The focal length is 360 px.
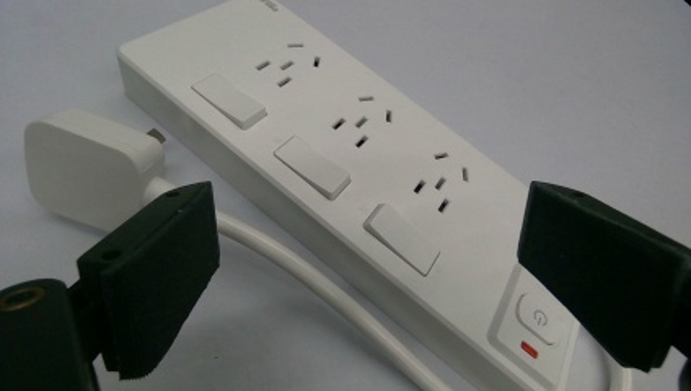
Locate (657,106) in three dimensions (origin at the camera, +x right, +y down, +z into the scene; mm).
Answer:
(270, -77, 304)

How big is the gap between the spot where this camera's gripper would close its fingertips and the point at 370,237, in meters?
0.023

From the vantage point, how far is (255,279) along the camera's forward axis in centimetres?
13.5

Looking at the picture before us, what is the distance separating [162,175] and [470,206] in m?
0.122

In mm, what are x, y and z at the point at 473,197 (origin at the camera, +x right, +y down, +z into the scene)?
(56, 1, 155)

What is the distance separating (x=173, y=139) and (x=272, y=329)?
93 millimetres

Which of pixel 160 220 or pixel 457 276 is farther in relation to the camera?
pixel 457 276

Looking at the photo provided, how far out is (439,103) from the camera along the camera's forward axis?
0.220 meters

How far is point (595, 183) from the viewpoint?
8.86 inches

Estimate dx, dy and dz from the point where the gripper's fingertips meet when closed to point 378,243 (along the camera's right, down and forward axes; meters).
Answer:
(0.002, 0.016, 0.019)

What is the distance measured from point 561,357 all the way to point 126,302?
5.46 inches

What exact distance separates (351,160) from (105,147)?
0.279ft

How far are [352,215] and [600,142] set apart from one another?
0.219 meters

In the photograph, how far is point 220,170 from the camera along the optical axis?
0.149 m

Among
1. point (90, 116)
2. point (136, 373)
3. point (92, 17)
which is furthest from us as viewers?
point (92, 17)

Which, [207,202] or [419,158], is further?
[419,158]

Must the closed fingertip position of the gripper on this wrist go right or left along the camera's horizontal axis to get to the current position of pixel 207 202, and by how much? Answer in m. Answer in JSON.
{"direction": "left", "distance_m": 0.044}

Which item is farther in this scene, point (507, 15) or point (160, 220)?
point (507, 15)

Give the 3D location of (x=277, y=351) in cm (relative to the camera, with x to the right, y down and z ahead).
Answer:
(-2.4, 5.5, 12.5)

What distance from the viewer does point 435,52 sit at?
247 mm

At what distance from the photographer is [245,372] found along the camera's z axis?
0.119 meters

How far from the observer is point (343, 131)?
0.153 m

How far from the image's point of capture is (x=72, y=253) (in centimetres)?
12.2

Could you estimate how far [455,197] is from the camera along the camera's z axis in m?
0.152

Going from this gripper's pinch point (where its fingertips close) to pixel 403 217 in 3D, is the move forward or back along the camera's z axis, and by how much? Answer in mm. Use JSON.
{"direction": "forward", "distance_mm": 28}

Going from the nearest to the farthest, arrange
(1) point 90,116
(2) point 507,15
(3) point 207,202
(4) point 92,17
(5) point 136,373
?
(5) point 136,373
(3) point 207,202
(1) point 90,116
(4) point 92,17
(2) point 507,15

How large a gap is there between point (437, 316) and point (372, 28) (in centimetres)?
19.6
